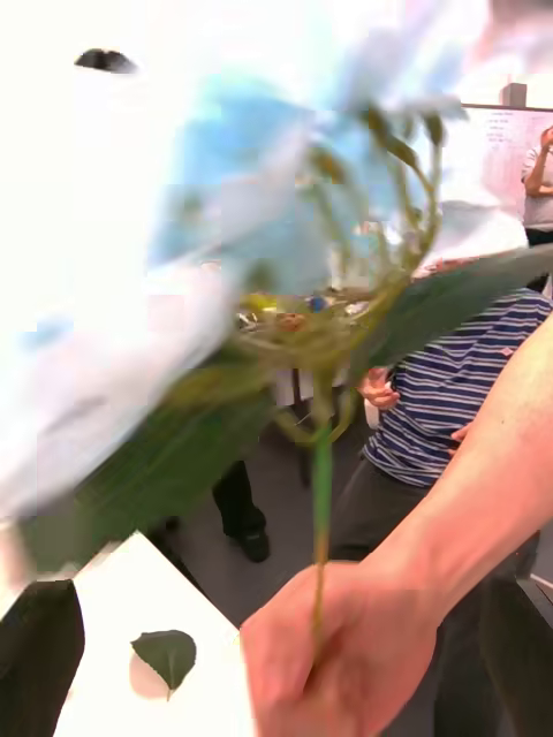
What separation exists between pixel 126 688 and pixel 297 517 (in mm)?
1506

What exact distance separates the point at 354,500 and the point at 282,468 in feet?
4.011

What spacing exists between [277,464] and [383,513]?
4.378ft

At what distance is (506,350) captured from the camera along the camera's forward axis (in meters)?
1.133

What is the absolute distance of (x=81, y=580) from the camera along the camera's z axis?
75.1 cm

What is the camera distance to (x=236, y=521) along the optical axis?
1.807 meters

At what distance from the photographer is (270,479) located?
2.343 m

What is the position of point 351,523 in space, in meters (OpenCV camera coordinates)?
(0.213, 0.403, 1.186)

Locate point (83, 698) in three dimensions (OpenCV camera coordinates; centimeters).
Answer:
(-23.3, 41.0, 55.8)

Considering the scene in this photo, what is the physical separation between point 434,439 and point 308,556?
0.869 metres

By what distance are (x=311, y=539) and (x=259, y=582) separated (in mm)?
300

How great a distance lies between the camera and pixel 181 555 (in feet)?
6.022

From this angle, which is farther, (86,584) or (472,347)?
(472,347)

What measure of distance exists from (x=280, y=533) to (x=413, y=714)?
84.4 cm

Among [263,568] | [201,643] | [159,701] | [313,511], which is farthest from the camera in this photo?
[313,511]

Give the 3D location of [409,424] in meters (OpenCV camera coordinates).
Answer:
(0.374, 0.146, 1.221)

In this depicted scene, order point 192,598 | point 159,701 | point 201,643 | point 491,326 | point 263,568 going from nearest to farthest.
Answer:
point 159,701
point 201,643
point 192,598
point 491,326
point 263,568

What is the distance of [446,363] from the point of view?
1.184 metres

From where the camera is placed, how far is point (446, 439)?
3.792 ft

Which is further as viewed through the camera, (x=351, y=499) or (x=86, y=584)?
(x=351, y=499)

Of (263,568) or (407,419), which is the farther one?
(263,568)

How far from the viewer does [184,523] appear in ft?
6.684

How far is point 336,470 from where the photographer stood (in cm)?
231.6
